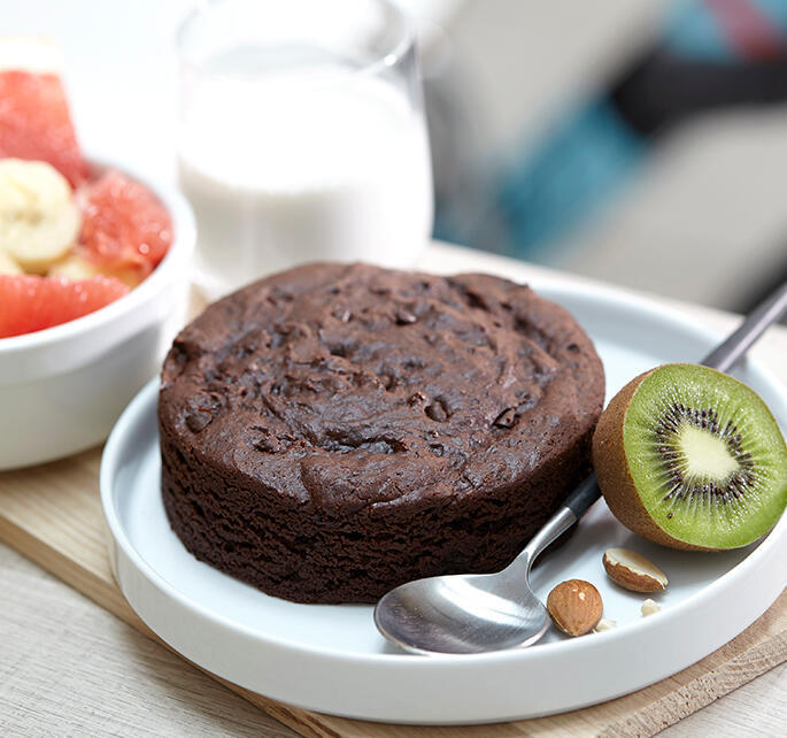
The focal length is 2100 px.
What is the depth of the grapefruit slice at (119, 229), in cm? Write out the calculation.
Edges: (115, 170), (115, 276)
True size ≈ 3.2 cm
Size in the image = 276 - 170 = 106 px
Depth = focal length · true size / size in the image = 2100 · 3.2 / 106 = 63.4 cm
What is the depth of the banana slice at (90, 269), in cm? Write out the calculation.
Edges: (53, 265), (146, 278)
True size ≈ 2.8 cm
Size in the image = √((146 - 53)² + (278 - 265)²) = 94 px
Depth = focal length · true size / size in the image = 2100 · 2.8 / 94 = 62.6 cm
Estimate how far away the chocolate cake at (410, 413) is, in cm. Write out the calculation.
Edges: (157, 410), (603, 410)
True size ≈ 11.7 cm
Size in the image = 603 - 157 = 446 px
Depth = focal length · true size / size in the image = 2100 · 11.7 / 446 = 55.1 cm
